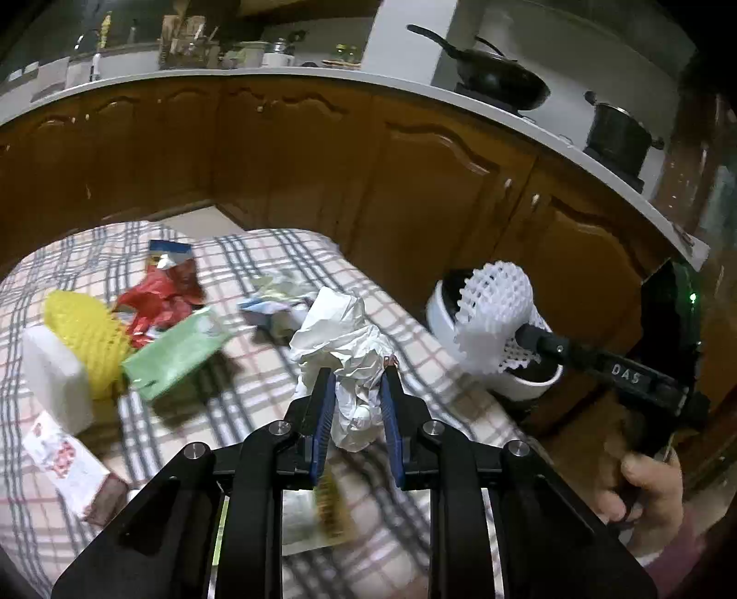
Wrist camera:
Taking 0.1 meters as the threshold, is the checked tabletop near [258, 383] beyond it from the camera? yep
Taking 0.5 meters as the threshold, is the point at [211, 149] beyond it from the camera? yep
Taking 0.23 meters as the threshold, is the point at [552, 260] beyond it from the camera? yep
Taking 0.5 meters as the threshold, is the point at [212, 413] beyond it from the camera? nope
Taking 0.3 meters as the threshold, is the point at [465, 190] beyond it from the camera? yep
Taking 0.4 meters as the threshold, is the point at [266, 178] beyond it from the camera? yep
